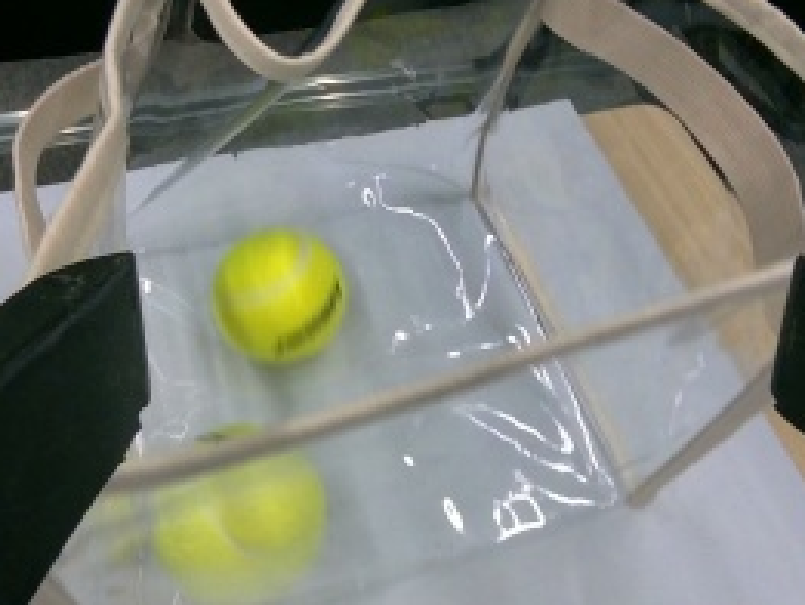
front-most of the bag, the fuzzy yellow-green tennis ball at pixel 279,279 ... The fuzzy yellow-green tennis ball.
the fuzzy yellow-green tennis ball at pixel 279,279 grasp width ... 6.5cm.
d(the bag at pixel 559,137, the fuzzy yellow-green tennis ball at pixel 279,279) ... 24.6cm.
